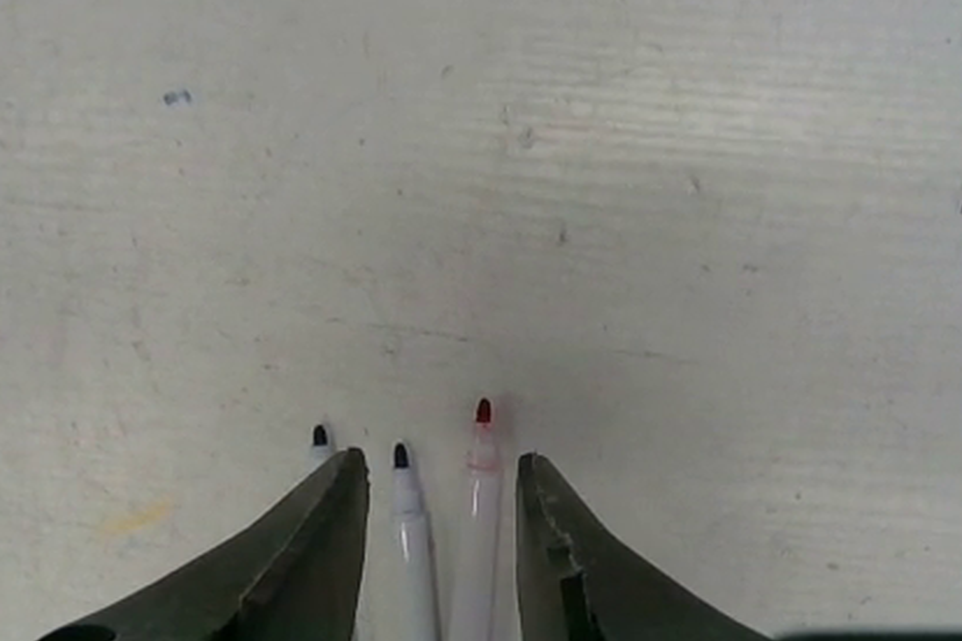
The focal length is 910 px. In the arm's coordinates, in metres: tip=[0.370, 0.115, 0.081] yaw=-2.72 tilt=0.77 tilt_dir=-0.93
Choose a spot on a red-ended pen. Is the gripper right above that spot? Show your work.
Red-ended pen: pixel (472, 584)
Where the gripper would land: (506, 409)
Offset right in the picture ≈ -0.007 m
Offset up in the picture ≈ -0.043 m
Picture right, in the arm's axes = (cos(yaw), sin(yaw)) = (cos(-2.72), sin(-2.72)) = (-0.912, -0.409)
Picture up, in the arm's axes = (-sin(yaw), cos(yaw)) = (0.409, -0.912)
Move = offset right × picture right + offset up × picture up = -0.007 × (-0.912, -0.409) + (-0.043) × (0.409, -0.912) = (-0.011, 0.042) m
New position = tip + move = (0.370, 0.115) + (-0.011, 0.042) = (0.359, 0.157) m
Length of the move = √((-0.011)² + 0.042²) = 0.043 m
Lined up (within 0.02 m)? 0.043 ≥ 0.02, so no
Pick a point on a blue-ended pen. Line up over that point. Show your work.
Blue-ended pen: pixel (419, 605)
Where the gripper would land: (506, 409)
Offset right in the picture ≈ -0.019 m
Offset up in the picture ≈ -0.047 m
Picture right, in the arm's axes = (cos(yaw), sin(yaw)) = (cos(-2.72), sin(-2.72)) = (-0.912, -0.409)
Picture up, in the arm's axes = (-sin(yaw), cos(yaw)) = (0.409, -0.912)
Move = offset right × picture right + offset up × picture up = -0.019 × (-0.912, -0.409) + (-0.047) × (0.409, -0.912) = (-0.002, 0.051) m
New position = tip + move = (0.370, 0.115) + (-0.002, 0.051) = (0.368, 0.166) m
Length of the move = √((-0.002)² + 0.051²) = 0.051 m
Already lined up (within 0.02 m)? 0.051 ≥ 0.02, so no
